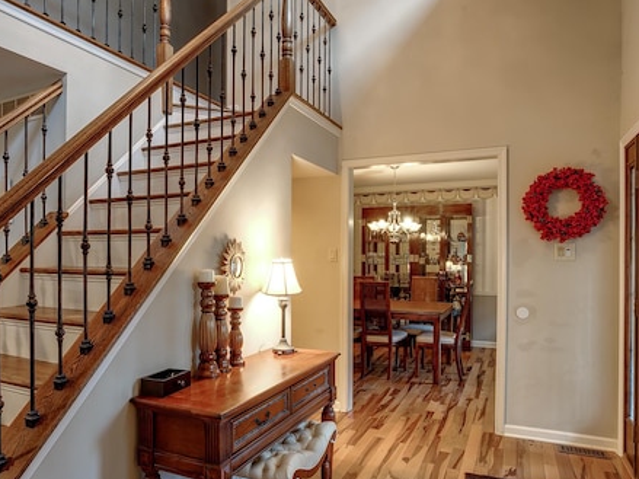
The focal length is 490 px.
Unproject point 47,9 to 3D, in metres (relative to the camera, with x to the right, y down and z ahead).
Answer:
(-2.00, -1.68, 3.60)

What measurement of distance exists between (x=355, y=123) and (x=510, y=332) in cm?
209

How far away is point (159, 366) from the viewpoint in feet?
6.90

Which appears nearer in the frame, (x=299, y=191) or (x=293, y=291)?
(x=293, y=291)

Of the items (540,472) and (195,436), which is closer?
(195,436)

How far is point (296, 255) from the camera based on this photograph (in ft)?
14.7

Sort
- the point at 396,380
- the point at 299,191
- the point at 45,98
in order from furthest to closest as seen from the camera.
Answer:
the point at 396,380 > the point at 299,191 > the point at 45,98

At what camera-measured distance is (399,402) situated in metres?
4.60

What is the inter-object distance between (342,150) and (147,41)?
90.3 inches

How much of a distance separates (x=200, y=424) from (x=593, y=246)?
120 inches

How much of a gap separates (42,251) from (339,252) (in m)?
2.33

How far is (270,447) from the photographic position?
2.31 m

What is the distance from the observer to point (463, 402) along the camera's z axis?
4645mm

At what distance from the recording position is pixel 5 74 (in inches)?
118

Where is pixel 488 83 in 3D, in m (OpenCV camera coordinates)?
(1.28, -1.18, 3.88)

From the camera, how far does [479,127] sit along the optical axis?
3.89 m

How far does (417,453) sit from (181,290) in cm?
215

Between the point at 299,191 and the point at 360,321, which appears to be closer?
the point at 299,191

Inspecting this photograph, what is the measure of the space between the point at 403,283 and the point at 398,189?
1487mm

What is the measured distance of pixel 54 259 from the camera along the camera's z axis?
2814 millimetres

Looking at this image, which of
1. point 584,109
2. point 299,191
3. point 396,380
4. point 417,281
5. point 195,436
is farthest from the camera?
point 417,281

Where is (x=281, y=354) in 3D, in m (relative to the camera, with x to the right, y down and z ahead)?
(-0.22, 0.68, 2.85)

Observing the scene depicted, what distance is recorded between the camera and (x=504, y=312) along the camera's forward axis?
376 cm
